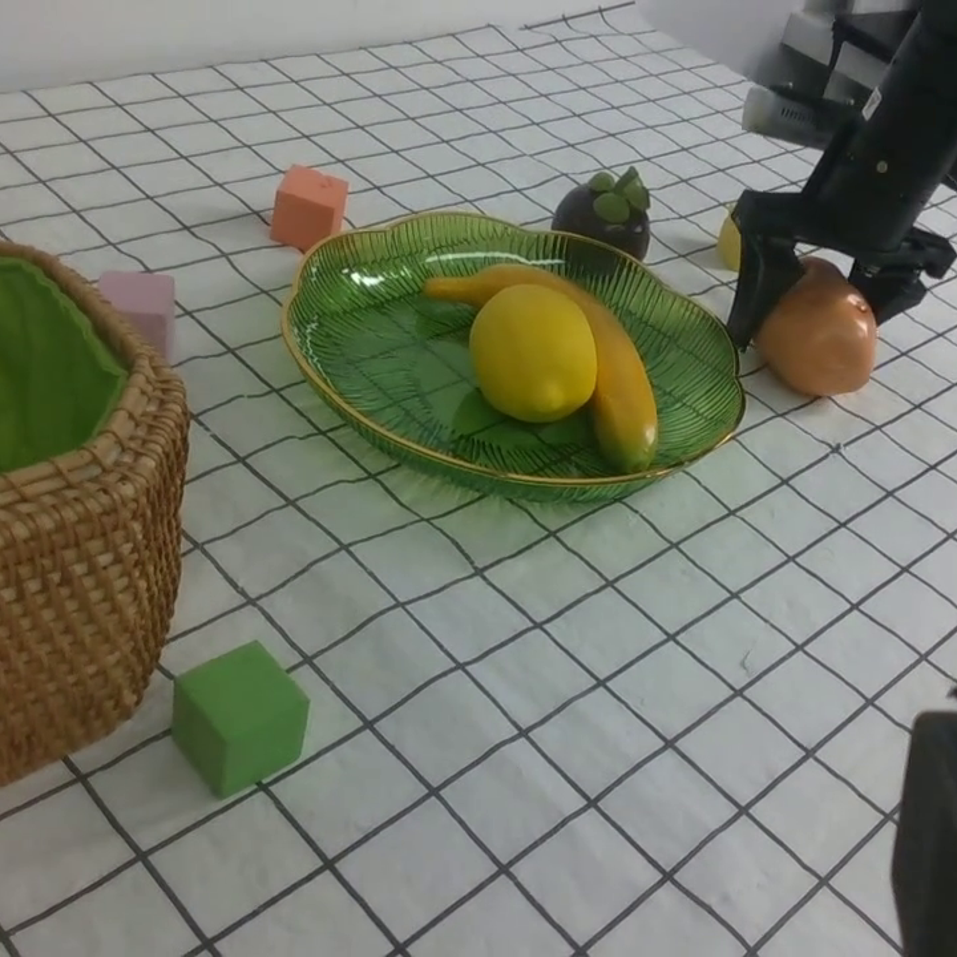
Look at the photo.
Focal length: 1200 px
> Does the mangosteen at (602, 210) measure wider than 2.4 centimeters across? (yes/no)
Yes.
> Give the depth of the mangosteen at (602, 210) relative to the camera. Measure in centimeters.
Around 74.8 centimeters.
